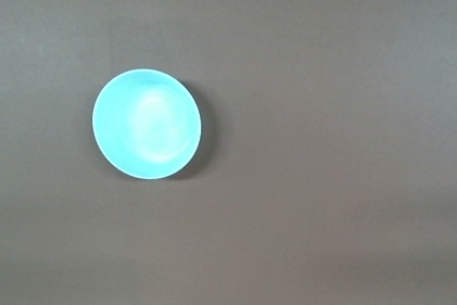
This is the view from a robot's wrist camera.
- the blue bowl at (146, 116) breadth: 12 centimeters
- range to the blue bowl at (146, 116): 49 centimeters
